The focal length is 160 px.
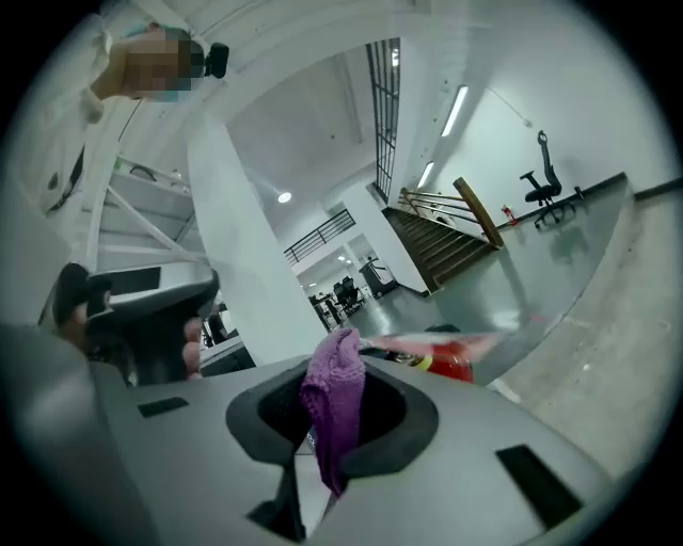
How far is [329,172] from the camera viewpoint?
19.747 ft

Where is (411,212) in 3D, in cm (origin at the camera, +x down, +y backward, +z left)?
(-193.9, -439.4, -218.3)

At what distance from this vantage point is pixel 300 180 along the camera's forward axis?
5719 millimetres

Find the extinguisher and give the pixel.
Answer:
(449,358)

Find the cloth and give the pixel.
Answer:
(333, 411)

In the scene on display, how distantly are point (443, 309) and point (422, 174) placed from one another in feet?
13.640

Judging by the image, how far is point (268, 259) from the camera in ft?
2.022

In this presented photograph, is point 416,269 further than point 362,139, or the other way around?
point 362,139

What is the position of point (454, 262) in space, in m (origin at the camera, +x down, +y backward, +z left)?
(-0.230, -2.214, -1.817)

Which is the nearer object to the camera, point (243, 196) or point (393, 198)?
point (243, 196)

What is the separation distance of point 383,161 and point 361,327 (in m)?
4.504

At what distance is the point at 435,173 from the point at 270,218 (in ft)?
20.432

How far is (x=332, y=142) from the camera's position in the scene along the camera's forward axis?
4.831 metres

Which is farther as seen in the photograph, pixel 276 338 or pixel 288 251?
pixel 288 251

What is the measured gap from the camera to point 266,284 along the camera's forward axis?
0.548 m

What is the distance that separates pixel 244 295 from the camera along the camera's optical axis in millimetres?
500

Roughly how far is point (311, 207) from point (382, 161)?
3686mm

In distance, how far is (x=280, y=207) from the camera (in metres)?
6.166

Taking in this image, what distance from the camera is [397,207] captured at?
5.063 m
